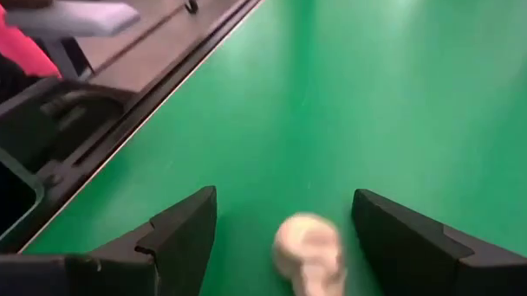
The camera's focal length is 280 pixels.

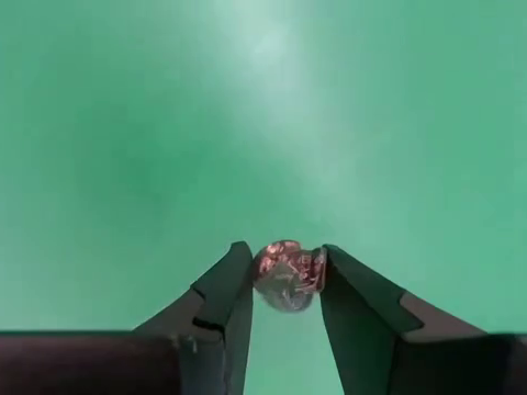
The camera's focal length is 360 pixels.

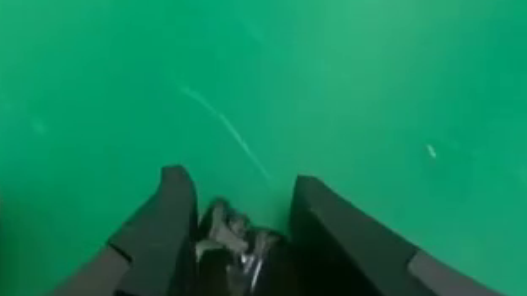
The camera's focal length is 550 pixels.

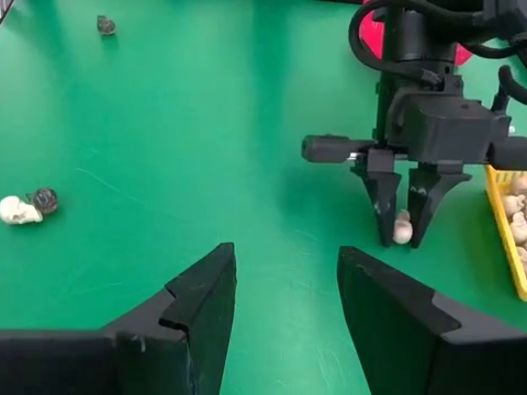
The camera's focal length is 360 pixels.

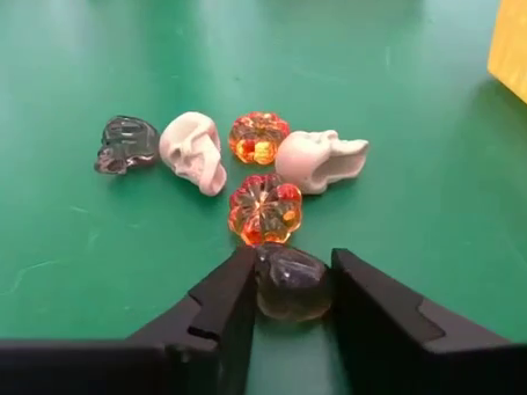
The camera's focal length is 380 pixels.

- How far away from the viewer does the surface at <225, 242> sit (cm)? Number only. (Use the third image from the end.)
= 9.0
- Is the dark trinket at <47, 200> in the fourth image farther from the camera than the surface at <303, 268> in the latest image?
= Yes.
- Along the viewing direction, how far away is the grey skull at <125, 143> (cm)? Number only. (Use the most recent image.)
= 12.7
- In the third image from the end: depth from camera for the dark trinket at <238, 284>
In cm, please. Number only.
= 8.8
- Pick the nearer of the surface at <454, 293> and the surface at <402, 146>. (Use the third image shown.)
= surface at <454, 293>
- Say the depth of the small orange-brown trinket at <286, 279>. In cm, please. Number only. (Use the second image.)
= 9.7
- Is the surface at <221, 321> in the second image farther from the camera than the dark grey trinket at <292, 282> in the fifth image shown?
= No.
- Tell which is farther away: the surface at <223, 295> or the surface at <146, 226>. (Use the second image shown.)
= surface at <146, 226>
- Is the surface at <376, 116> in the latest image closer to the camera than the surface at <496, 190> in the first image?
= No.
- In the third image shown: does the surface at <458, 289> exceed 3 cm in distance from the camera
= Yes.
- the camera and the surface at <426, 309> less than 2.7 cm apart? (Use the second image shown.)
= No.
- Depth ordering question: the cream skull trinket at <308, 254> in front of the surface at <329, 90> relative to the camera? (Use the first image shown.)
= Yes.
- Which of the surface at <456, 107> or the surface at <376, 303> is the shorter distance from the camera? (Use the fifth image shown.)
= surface at <376, 303>
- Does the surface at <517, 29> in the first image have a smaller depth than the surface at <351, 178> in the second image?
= No.
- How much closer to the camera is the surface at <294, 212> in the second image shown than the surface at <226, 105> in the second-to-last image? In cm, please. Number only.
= 24.9
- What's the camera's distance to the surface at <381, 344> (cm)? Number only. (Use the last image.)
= 6.9
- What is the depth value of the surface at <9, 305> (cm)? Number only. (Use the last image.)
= 10.1
